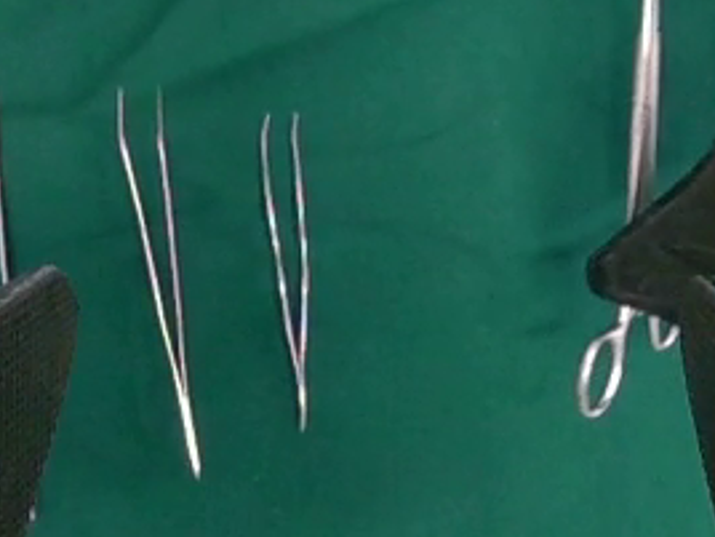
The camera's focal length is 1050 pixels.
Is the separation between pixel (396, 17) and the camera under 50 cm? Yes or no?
Yes.
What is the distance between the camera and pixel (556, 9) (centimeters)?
37.4 cm.
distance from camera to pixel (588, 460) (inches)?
15.6 in.
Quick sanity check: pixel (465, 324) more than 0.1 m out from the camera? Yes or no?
Yes.
